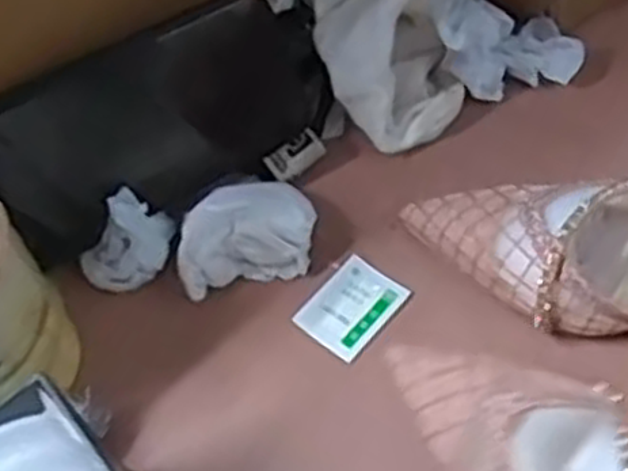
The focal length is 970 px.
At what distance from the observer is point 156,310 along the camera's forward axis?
46.1cm

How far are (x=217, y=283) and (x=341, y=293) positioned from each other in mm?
58

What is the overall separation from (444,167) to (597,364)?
132mm

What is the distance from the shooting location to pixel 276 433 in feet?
1.375

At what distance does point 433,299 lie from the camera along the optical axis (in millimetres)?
446

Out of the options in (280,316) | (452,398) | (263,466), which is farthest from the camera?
(280,316)

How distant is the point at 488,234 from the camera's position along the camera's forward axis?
421 mm

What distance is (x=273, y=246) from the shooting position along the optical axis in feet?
1.487

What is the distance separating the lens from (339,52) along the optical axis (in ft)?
1.535

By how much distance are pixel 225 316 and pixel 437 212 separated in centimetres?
10.9

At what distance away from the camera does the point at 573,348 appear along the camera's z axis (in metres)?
0.421

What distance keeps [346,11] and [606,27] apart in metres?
0.153

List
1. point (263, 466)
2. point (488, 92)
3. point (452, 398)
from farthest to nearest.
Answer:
point (488, 92) → point (263, 466) → point (452, 398)

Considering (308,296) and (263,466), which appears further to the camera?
(308,296)

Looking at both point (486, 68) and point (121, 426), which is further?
point (486, 68)

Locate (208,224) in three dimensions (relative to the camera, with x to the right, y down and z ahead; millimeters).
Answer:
(-49, -5, 458)

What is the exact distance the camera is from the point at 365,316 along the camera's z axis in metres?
0.447

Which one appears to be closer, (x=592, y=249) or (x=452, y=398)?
(x=452, y=398)

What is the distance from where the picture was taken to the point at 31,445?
0.330m

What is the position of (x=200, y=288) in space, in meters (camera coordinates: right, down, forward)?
(-0.052, 0.024, 0.455)

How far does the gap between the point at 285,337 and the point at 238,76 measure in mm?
307

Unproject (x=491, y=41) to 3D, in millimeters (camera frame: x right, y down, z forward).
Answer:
(90, -99, 485)

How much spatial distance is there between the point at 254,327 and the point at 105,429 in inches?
3.05
